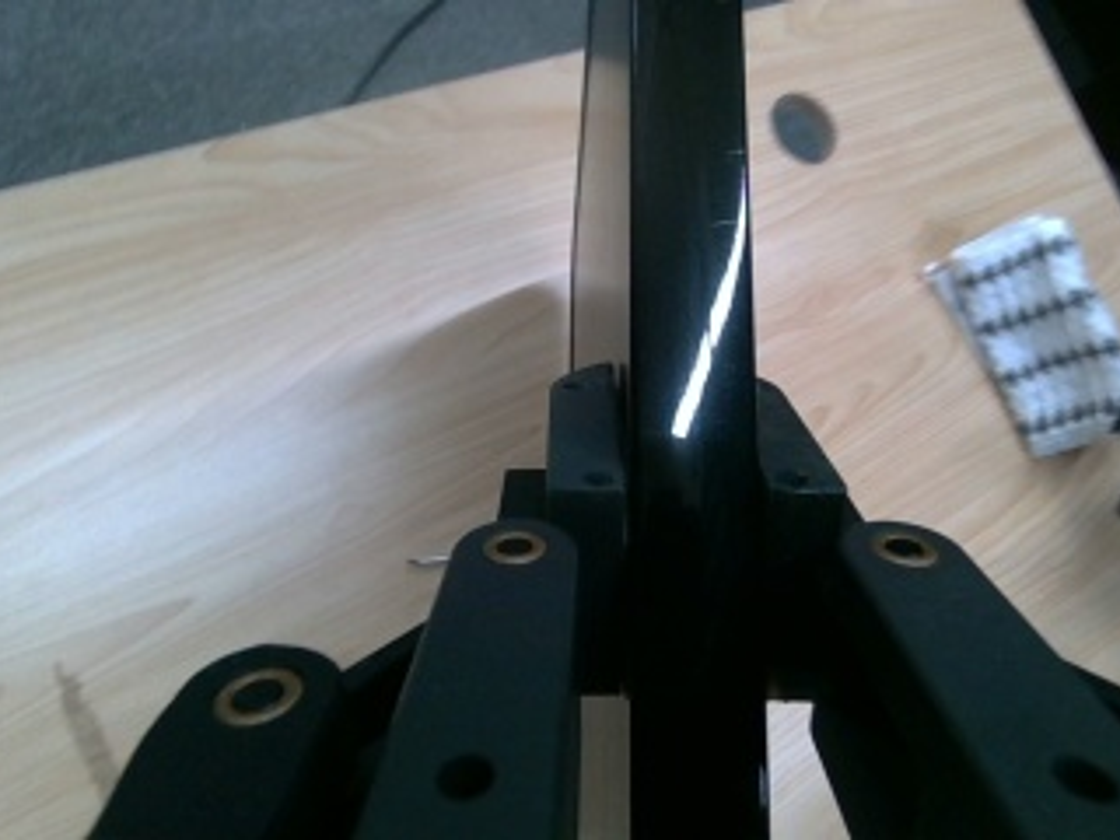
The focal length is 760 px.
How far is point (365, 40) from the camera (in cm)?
108.9
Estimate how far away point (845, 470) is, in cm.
44.2
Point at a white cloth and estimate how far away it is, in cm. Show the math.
Position in the image: (1030, 309)
Edges: (988, 234), (1103, 431)
Apparent size = sqrt((1103 - 988)^2 + (431 - 234)^2) = 228 px
Real size ≈ 13.8 cm
Depth = focal length * real size / apparent size = 760 * 13.8 / 228 = 46.0 cm
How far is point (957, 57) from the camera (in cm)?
53.7
